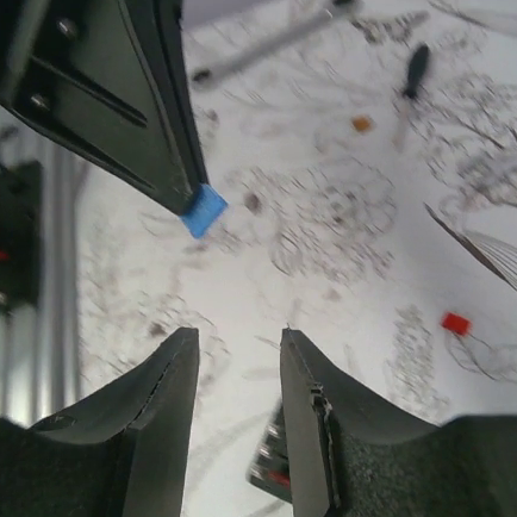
- Robot, how far forward along the gripper's axis is the red fuse at (458, 324) from your fingertips in mm? Reply in plain English.
- That'd be 118 millimetres.
- For alignment with the red fuse at (458, 324), is a left correction of the hand required? Reply YES or NO.
- NO
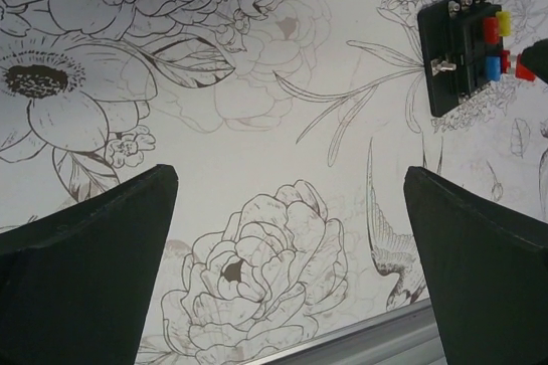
- Robot, how far forward along the gripper's axis is the blue fuse at (493, 61) from your fingertips in mm? Reply in plain English.
- That'd be 145 millimetres.
- For alignment with the small red fuse at (491, 23), is a left correction of the hand required? Reply YES or NO.
- NO
